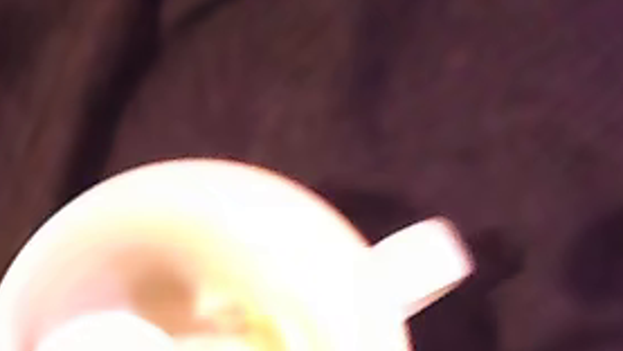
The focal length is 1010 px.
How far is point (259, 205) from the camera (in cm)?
20.7
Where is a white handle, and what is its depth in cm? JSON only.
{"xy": [421, 262], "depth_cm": 21.8}
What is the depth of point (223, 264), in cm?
22.0
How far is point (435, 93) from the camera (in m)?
0.30
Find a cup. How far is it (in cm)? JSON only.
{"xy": [183, 246], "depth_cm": 21.4}
